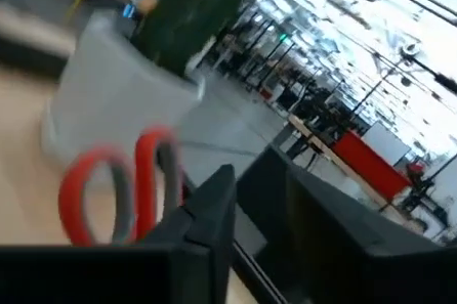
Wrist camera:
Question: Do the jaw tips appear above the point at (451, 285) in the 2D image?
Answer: yes

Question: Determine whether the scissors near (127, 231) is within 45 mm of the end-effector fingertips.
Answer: no

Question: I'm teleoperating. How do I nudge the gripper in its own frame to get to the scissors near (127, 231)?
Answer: 56 mm left, 43 mm down and 26 mm forward

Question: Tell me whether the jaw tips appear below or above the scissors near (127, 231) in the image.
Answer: above

